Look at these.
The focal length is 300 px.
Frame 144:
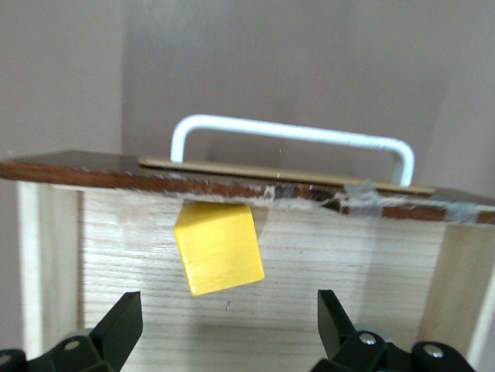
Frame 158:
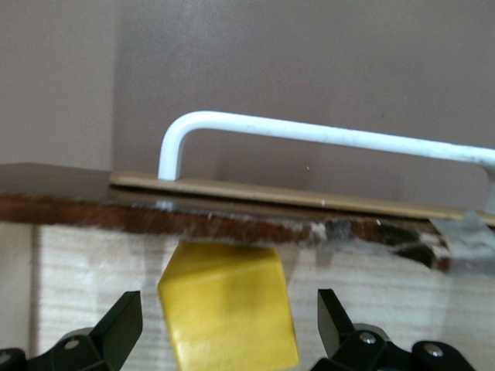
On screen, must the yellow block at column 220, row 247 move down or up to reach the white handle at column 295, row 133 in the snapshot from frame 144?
up

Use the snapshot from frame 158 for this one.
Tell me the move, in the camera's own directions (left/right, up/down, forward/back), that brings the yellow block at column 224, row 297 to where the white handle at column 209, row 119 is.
left: 7 millimetres, then up: 69 millimetres, then forward: 8 millimetres

